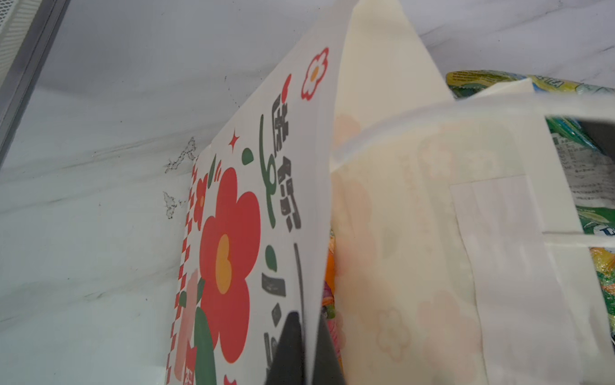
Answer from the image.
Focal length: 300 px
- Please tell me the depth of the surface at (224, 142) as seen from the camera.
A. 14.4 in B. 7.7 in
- B.
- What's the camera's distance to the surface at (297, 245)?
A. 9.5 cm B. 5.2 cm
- A.
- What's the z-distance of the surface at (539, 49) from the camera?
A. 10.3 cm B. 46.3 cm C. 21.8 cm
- B.
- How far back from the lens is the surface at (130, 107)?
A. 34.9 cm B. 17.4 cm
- A.
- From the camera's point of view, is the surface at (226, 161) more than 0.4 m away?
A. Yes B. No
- B.
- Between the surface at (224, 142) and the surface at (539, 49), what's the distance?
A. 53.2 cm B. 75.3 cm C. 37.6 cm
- A.
